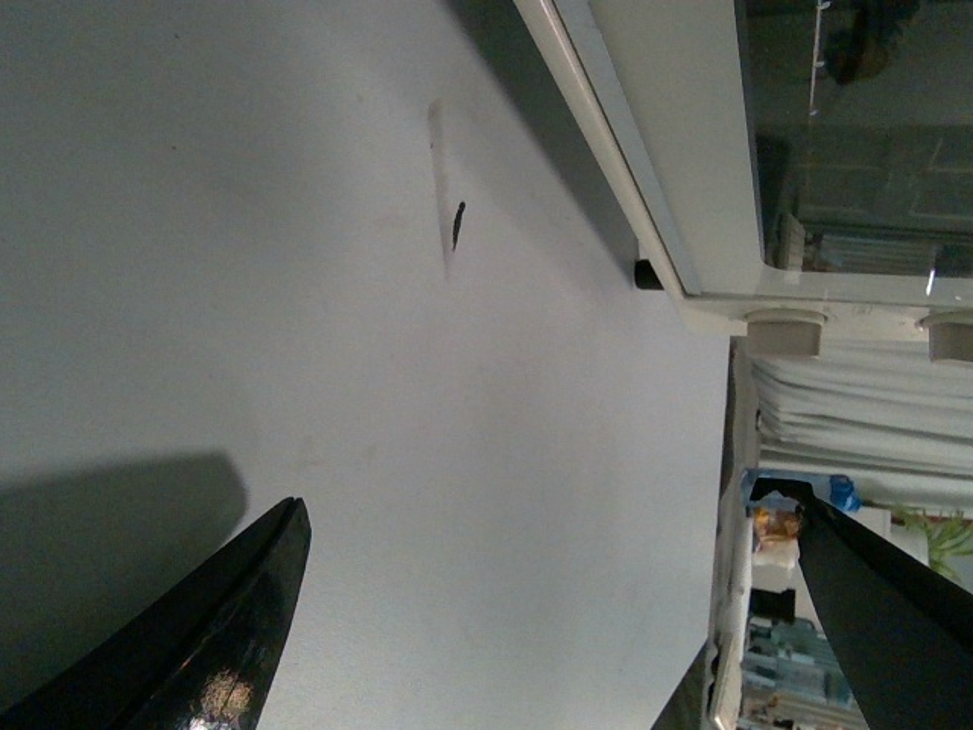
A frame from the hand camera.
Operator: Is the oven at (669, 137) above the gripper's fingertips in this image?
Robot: yes
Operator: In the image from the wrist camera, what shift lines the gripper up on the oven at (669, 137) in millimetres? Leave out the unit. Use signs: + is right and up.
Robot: (41, 43)
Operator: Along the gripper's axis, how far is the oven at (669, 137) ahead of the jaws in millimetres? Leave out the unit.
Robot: 96
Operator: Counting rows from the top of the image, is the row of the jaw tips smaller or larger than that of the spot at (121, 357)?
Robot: larger
